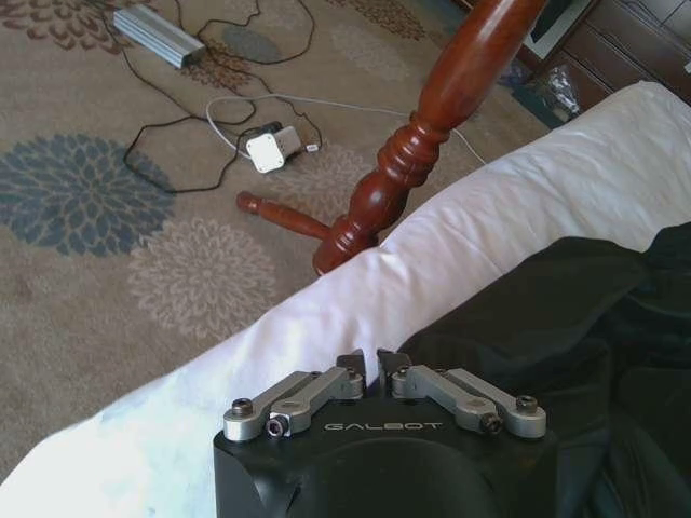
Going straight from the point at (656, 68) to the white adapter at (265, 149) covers 250.2 centimeters.
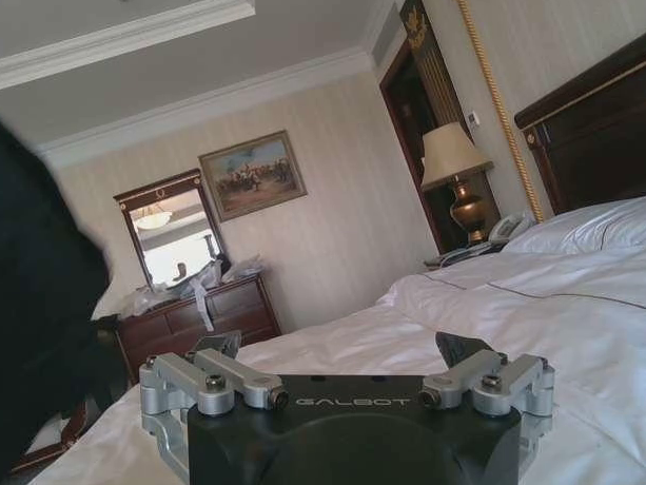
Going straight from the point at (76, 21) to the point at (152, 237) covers 167.3 centimeters.
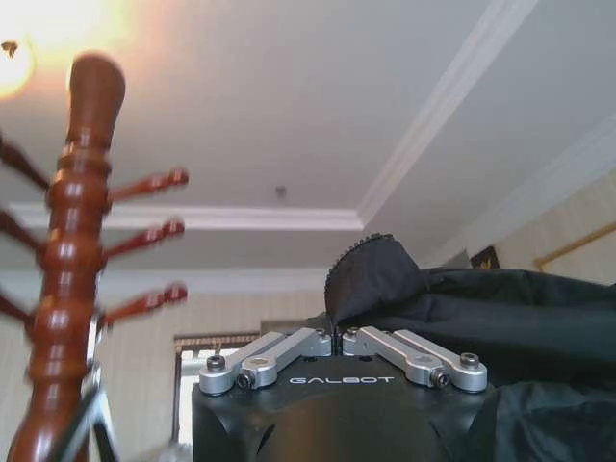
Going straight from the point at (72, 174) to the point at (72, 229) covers 8.5 centimeters.
